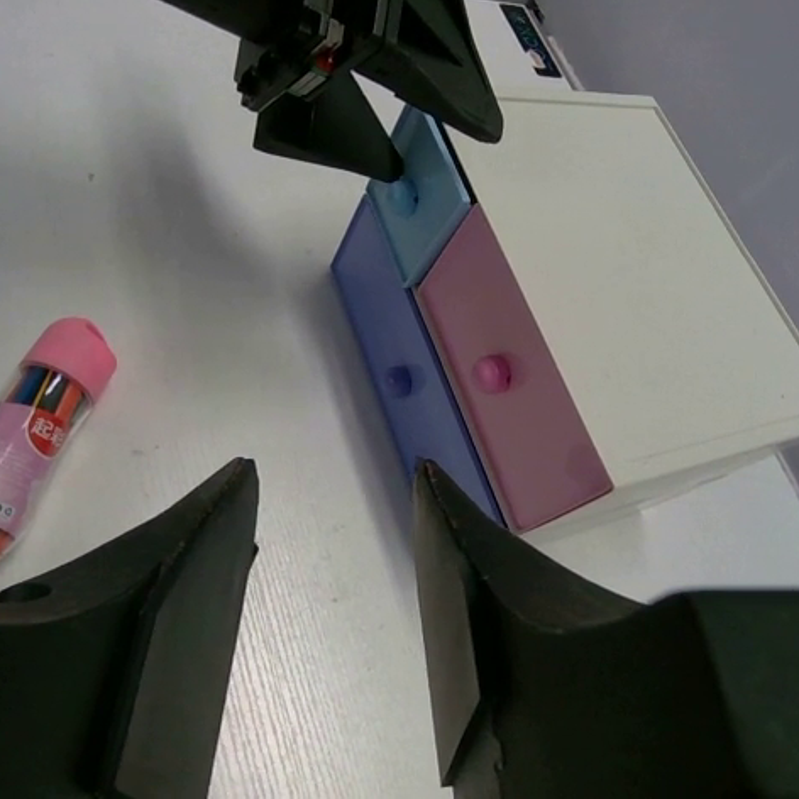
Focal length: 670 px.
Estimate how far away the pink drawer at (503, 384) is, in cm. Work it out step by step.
Actual size ~ 14.7 cm
Edges: (442, 255), (565, 514)
Size in the image = sqrt((565 - 442)**2 + (514 - 255)**2) = 287 px
Depth = focal length * actual size / size in the image = 670 * 14.7 / 287 = 34.3 cm
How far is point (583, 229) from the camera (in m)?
0.34
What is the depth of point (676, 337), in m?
0.32
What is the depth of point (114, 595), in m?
0.07
